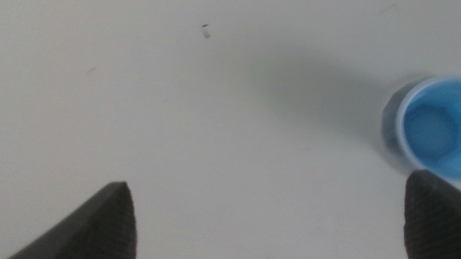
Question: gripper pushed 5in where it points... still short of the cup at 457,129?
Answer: yes

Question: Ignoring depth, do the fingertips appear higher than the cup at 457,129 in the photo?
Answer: no

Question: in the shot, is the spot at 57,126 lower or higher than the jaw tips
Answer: higher

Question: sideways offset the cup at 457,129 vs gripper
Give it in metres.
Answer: right 0.154m

